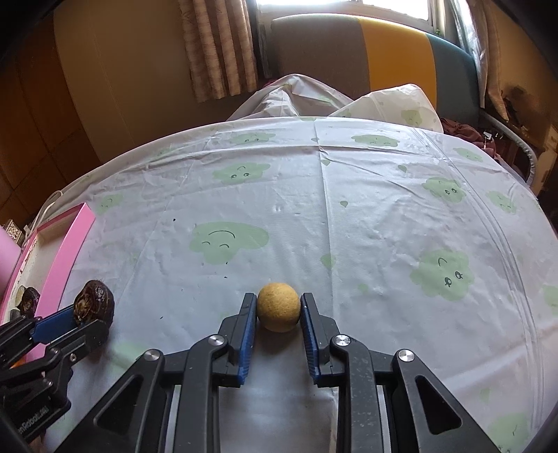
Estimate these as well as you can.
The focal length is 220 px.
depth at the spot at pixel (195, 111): 978 mm.
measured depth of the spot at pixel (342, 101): 530 mm.
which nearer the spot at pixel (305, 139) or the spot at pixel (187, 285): The spot at pixel (187, 285).
